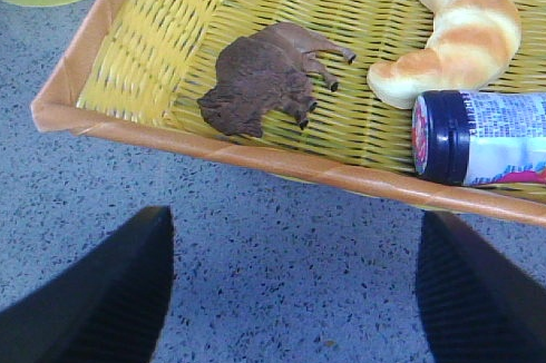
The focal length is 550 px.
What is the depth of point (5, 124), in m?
0.31
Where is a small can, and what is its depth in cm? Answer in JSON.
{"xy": [508, 137], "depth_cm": 25.5}
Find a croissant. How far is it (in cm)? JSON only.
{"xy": [451, 33], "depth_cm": 30.2}
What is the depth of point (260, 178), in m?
0.29
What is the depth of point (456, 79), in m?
0.29
